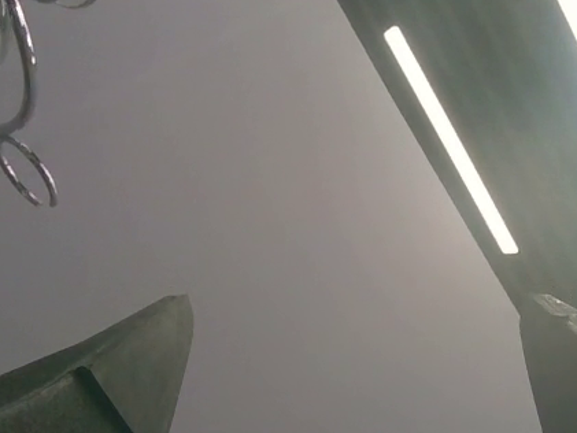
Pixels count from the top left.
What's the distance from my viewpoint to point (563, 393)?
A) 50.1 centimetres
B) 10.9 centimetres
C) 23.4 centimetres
B
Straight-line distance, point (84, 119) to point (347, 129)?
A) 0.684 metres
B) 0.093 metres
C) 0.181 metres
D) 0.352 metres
D
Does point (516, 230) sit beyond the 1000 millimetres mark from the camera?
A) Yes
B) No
A
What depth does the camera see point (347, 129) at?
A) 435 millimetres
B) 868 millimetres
B
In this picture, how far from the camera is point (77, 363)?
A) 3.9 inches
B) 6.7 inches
A
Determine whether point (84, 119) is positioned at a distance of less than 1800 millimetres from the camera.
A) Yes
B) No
A
